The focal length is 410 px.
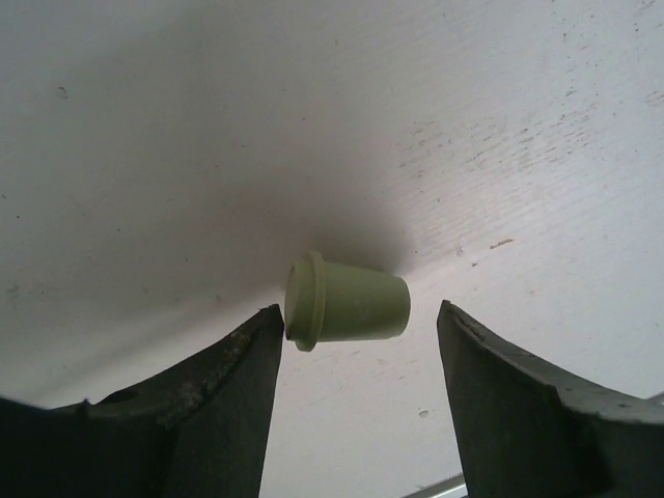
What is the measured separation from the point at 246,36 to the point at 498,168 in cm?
10.0

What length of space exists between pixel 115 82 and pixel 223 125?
37 millimetres

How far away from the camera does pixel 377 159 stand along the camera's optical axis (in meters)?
0.148

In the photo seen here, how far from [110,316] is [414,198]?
133mm

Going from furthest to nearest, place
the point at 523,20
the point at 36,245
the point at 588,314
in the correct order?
the point at 588,314 → the point at 36,245 → the point at 523,20

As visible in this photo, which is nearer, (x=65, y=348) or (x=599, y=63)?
(x=599, y=63)

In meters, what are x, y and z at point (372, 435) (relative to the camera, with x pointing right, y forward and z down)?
(0.020, 0.200, 0.091)

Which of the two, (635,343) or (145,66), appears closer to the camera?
(145,66)

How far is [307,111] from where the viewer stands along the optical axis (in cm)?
14.1

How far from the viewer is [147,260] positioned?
0.521ft

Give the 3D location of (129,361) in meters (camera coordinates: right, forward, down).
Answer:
(-0.089, 0.176, 0.048)

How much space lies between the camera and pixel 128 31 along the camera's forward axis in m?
0.129

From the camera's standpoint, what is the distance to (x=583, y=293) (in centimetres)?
17.4

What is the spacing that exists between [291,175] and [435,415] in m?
0.135

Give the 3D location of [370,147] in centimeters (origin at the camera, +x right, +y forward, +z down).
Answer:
(1.4, 14.6, -3.7)

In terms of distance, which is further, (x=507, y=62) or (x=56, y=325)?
(x=56, y=325)

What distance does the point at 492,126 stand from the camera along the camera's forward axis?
0.477ft

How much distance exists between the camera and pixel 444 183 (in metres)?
0.153

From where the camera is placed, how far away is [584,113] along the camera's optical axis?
0.475 ft

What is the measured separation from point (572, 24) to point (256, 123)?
111mm

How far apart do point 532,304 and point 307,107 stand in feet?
0.409

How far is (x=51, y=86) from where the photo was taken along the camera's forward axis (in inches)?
5.26

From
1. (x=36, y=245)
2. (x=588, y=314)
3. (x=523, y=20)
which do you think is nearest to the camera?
(x=523, y=20)
